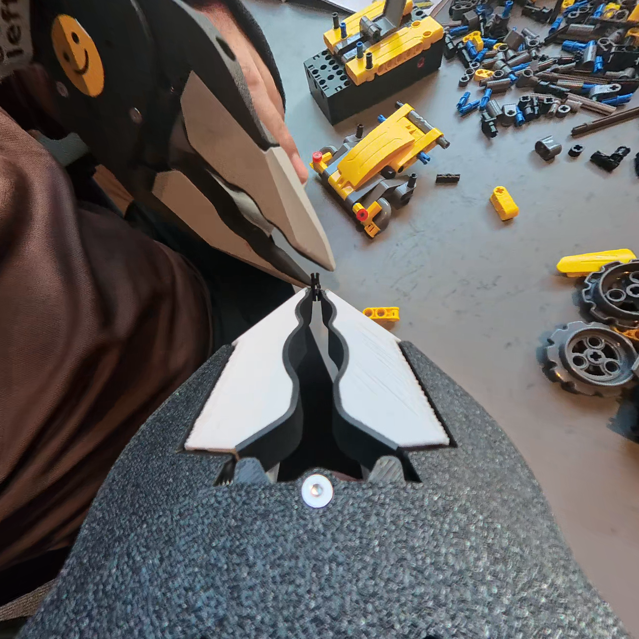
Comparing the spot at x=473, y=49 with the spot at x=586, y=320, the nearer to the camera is the spot at x=586, y=320.
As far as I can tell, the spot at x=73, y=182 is 0.381 metres from the camera.
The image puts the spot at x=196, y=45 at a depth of 0.103 metres.
